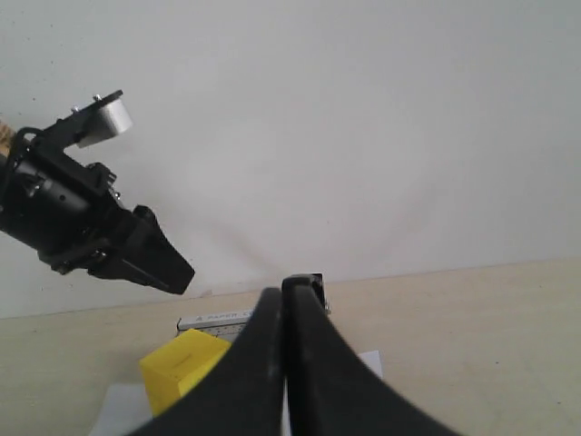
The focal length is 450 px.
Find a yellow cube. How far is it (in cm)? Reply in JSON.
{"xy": [176, 367], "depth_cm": 38.0}
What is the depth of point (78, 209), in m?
0.318
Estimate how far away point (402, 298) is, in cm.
61.4
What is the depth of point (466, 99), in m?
0.592
